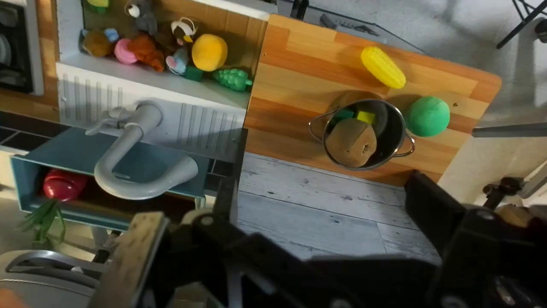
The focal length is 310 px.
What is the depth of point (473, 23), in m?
1.029
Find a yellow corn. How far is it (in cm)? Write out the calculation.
Location: (383, 67)
Opposite edges: (363, 48), (402, 87)
Apparent size = √((402 - 363)² + (87 - 48)²) = 55 px
Actual size ≈ 8.9 cm
Depth = focal length × actual size / apparent size = 310 × 8.9 / 55 = 50.2 cm
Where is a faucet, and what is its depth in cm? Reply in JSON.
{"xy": [145, 188], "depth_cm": 39.1}
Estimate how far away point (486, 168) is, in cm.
131.5
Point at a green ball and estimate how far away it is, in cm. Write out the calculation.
Location: (428, 116)
Opposite edges: (422, 96), (432, 136)
Apparent size = √((432 - 422)² + (136 - 96)²) = 41 px
Actual size ≈ 6.9 cm
Depth = focal length × actual size / apparent size = 310 × 6.9 / 41 = 52.2 cm
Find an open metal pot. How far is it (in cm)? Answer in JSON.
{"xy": [386, 147], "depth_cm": 53.4}
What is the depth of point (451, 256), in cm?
8.6
